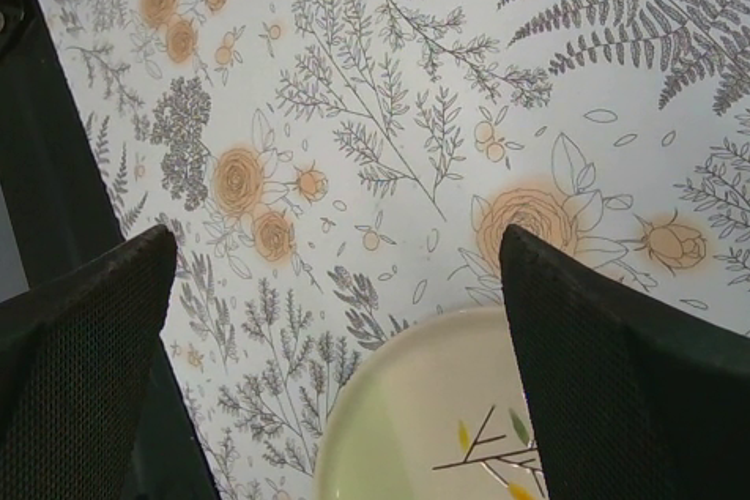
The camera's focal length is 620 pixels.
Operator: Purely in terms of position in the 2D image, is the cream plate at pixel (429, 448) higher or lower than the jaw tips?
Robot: Lower.
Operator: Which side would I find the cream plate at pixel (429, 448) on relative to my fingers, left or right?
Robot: Right.
